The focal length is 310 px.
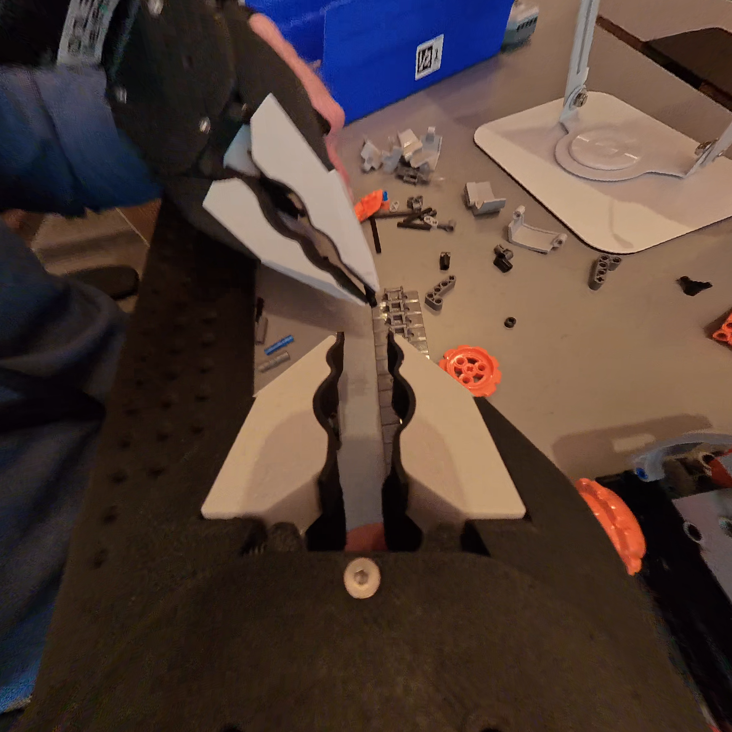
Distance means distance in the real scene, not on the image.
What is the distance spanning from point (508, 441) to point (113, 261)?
2060 mm

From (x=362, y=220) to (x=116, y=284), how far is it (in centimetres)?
47.1

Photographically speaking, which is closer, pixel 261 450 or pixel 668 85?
pixel 261 450

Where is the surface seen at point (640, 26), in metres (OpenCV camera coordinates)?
(0.380, -0.471, 0.425)

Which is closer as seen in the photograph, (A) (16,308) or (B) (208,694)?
(B) (208,694)

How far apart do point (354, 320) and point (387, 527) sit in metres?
0.148

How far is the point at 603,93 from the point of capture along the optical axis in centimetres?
34.9

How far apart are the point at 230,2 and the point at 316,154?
0.208 ft

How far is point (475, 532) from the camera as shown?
61 millimetres

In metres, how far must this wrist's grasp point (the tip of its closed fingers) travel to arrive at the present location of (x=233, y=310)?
0.140

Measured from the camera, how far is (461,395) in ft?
0.311

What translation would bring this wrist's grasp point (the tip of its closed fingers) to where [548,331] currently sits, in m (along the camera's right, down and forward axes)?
(0.131, -0.010, 0.069)

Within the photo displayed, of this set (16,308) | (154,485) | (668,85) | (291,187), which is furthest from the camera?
(668,85)

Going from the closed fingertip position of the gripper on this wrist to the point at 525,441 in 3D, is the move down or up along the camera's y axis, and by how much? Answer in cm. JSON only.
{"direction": "down", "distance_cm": 3.4}

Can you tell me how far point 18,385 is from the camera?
186mm

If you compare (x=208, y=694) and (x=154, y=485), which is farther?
(x=154, y=485)

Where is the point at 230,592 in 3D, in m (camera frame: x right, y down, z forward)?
(-0.021, 0.035, 0.047)

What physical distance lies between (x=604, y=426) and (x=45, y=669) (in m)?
0.316

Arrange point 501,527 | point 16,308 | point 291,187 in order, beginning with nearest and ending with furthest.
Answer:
point 501,527 → point 291,187 → point 16,308

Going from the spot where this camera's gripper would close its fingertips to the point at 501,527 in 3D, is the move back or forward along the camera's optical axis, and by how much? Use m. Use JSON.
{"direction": "back", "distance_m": 0.092}

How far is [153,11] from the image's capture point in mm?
131

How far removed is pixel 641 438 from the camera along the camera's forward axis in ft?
0.592

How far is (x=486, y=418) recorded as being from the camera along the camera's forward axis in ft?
0.283

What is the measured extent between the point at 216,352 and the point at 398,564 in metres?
0.208

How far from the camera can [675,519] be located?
5.17 inches

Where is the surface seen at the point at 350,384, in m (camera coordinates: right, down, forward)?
(-0.011, 0.013, 0.220)

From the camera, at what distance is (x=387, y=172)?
33.1 cm
